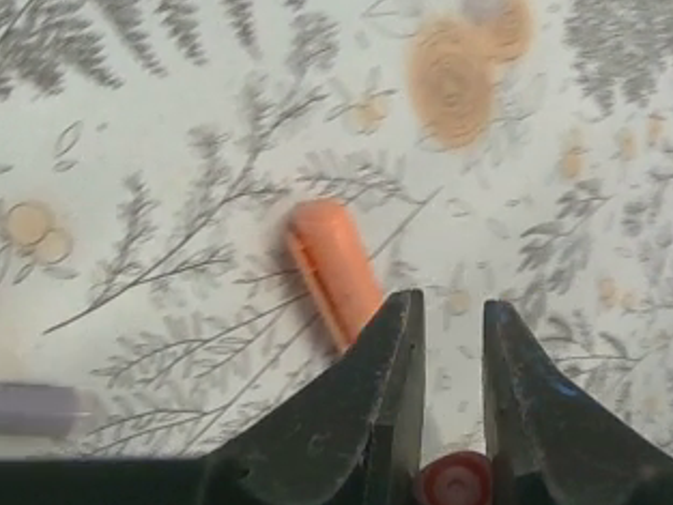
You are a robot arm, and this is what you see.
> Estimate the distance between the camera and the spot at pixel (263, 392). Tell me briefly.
Roughly 25 cm from the viewpoint.
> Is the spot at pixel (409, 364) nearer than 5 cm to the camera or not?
No
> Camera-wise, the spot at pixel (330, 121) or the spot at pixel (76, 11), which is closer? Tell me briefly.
I'd say the spot at pixel (76, 11).
